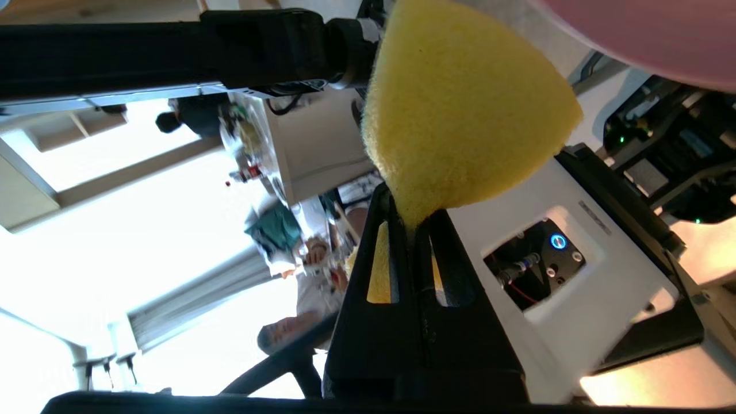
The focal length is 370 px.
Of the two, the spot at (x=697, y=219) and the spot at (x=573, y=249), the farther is the spot at (x=697, y=219).
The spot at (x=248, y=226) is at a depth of 166.9 inches.
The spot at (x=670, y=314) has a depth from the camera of 13.4 inches.
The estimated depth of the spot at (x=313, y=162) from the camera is 65.1 inches.
